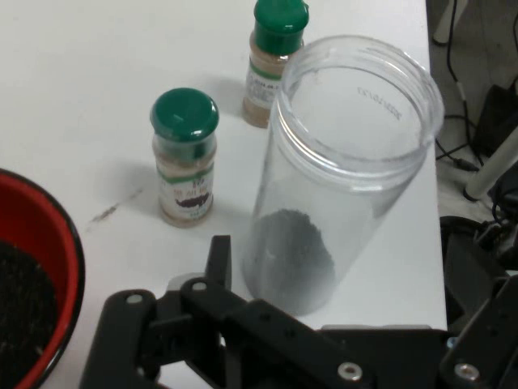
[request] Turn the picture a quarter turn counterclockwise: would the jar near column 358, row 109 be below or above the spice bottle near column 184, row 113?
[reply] Above
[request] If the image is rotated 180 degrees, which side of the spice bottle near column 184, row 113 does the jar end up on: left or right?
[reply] Left
